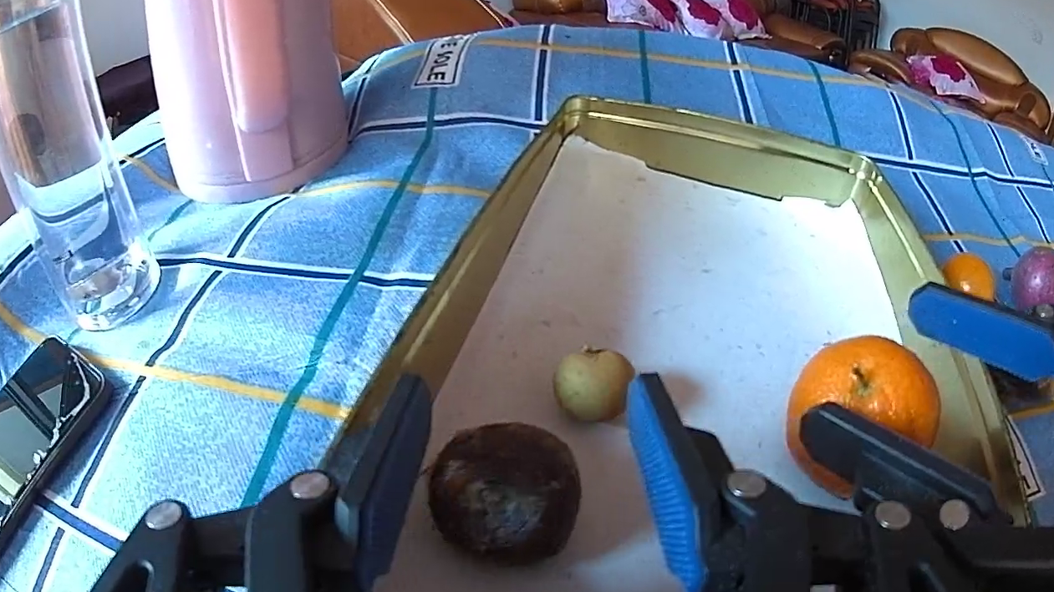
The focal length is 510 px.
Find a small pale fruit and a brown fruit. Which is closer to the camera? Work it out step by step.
Small pale fruit: at (593, 381), depth ≈ 15.5 cm
Brown fruit: at (502, 494), depth ≈ 11.3 cm
Comparison: 11.3 < 15.5
Closer: brown fruit
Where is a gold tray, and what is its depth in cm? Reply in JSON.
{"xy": [409, 347], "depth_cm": 14.1}
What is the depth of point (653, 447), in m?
0.093
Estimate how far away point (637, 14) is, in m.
2.118
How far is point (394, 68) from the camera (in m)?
0.381
